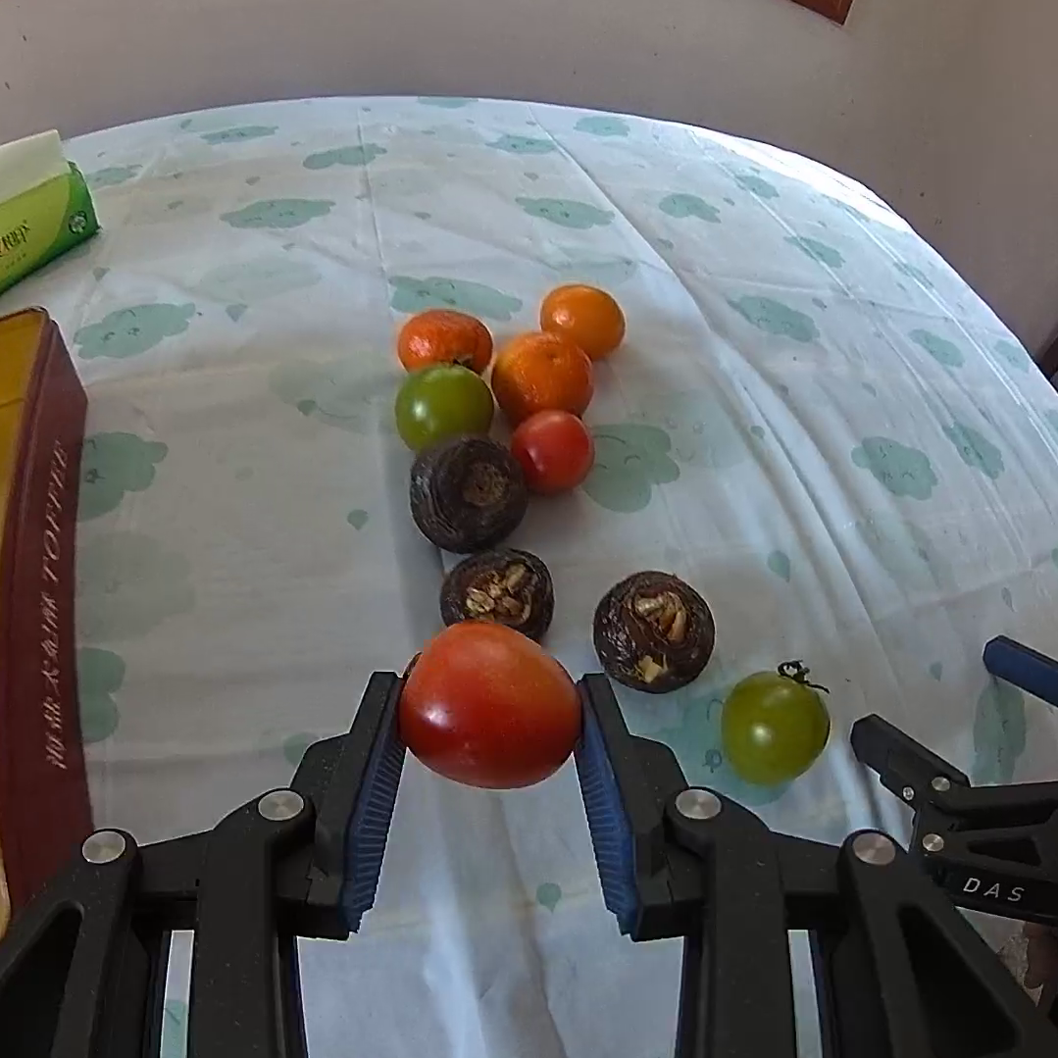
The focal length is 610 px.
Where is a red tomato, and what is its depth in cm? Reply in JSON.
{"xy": [491, 713], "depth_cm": 10.3}
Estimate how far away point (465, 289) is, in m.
0.298
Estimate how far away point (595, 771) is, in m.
0.097
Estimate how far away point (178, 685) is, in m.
0.169
